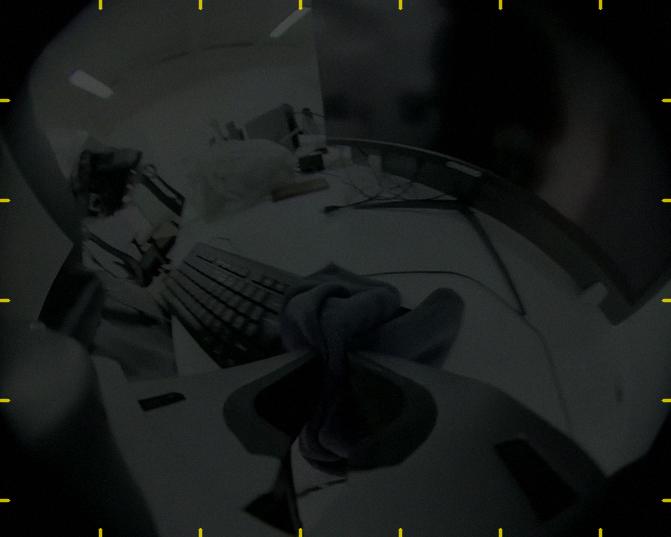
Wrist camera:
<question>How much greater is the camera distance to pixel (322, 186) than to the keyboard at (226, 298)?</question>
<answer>Around 0.190 meters.</answer>
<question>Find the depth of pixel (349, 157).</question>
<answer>Around 0.463 meters.</answer>
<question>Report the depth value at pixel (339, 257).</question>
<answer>Around 0.228 meters.</answer>
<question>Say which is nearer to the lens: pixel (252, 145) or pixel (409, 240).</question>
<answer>Pixel (409, 240).</answer>
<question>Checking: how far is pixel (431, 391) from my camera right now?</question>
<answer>Around 0.049 meters.</answer>
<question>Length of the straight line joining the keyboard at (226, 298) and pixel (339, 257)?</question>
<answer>Around 0.163 meters.</answer>
